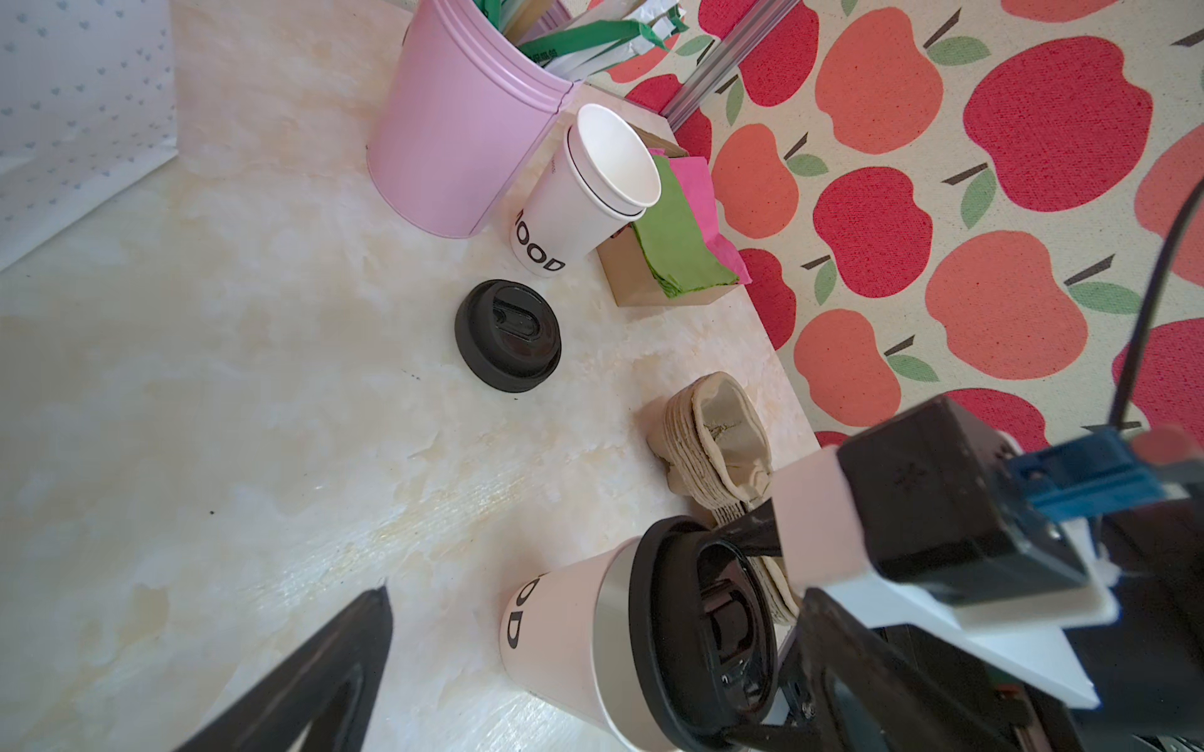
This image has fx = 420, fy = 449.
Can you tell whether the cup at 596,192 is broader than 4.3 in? No
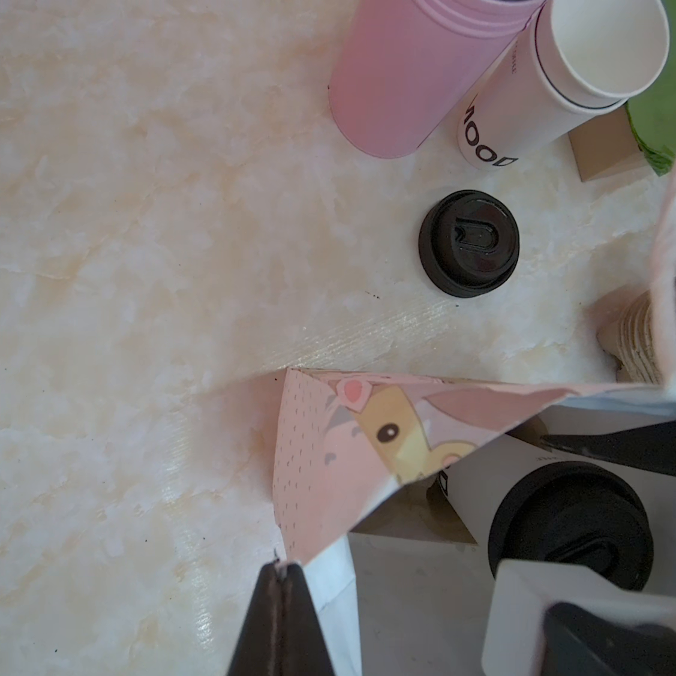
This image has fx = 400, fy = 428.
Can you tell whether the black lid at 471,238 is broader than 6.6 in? No
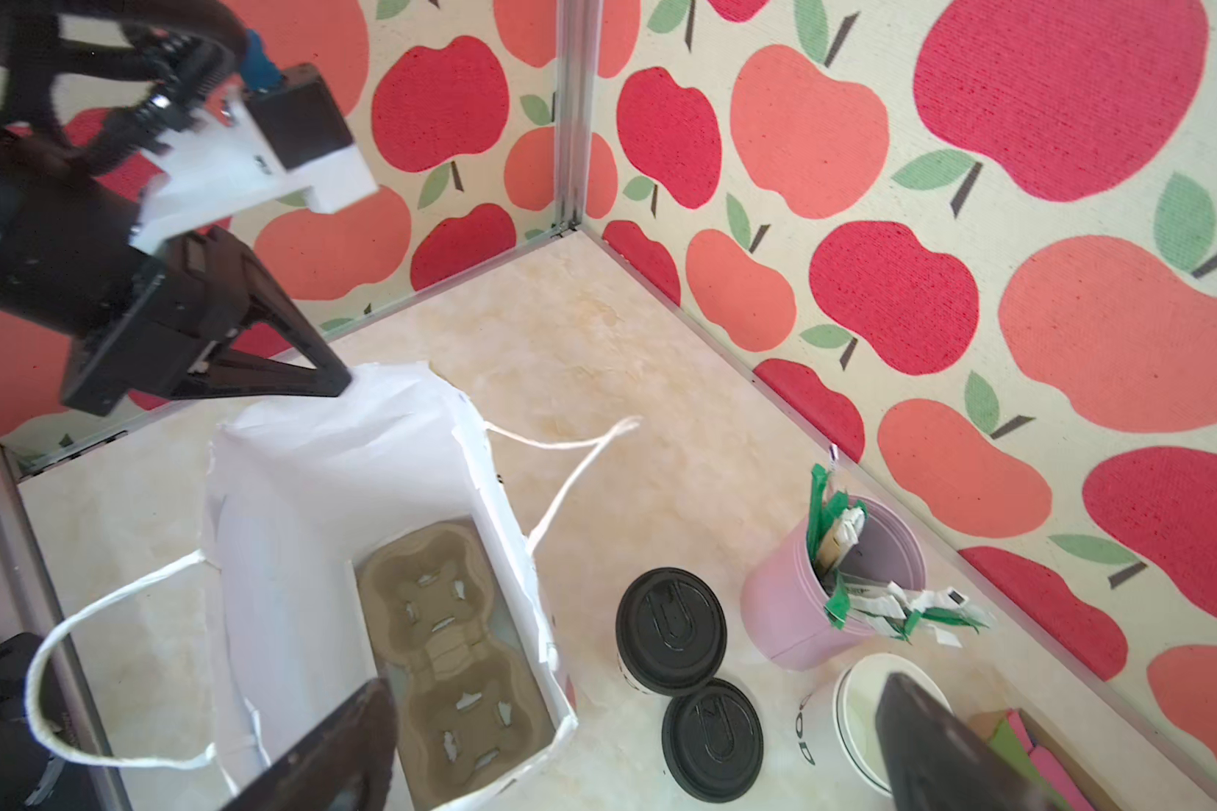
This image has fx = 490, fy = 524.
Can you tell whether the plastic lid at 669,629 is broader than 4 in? No
